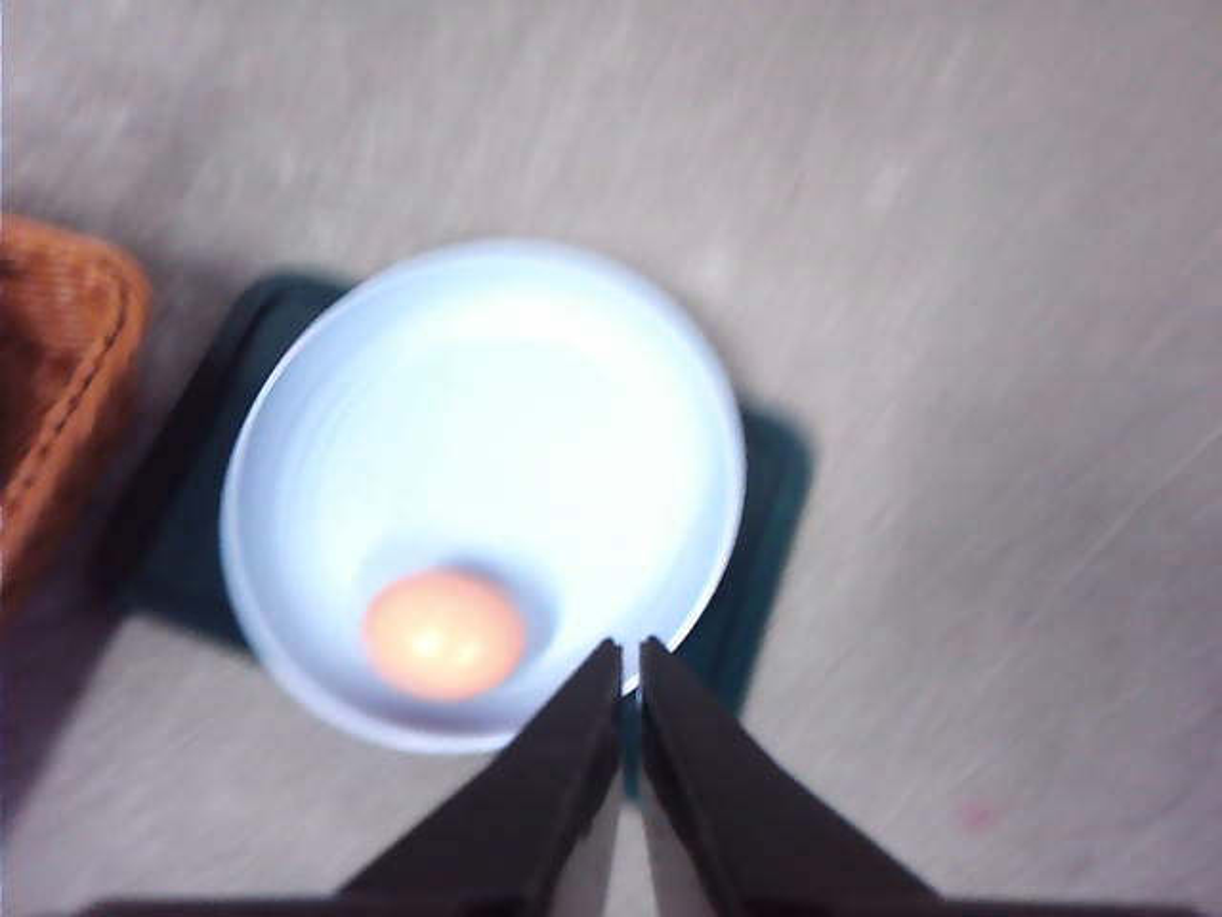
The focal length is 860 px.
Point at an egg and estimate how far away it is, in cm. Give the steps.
Location: (443, 631)
Edge pixels: (363, 635), (526, 635)
Size in the image = 526 - 363 = 163 px
Physical size: about 5.8 cm
Distance from the camera = focal length * physical size / size in the image = 860 * 5.8 / 163 = 30.6 cm
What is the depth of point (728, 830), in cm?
7.4
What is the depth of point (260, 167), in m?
0.433
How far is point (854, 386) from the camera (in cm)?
37.4
